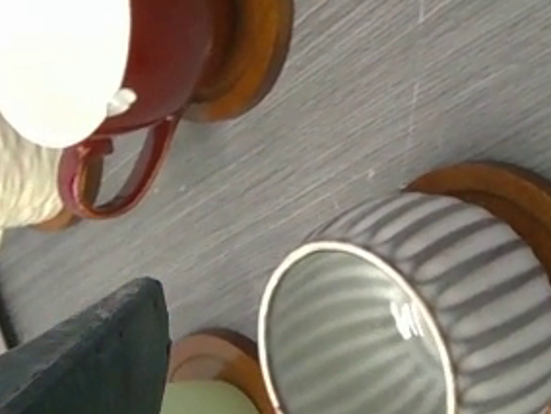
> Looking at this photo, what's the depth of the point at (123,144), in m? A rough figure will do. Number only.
0.48
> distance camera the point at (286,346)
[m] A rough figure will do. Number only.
0.31
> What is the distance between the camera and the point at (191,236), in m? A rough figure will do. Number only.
0.45
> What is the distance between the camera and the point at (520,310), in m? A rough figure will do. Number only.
0.26
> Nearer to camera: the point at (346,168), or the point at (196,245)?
point at (346,168)
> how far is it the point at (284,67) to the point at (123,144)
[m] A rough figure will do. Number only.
0.13
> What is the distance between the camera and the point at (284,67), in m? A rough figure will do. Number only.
0.39
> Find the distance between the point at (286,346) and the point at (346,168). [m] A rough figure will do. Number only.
0.10
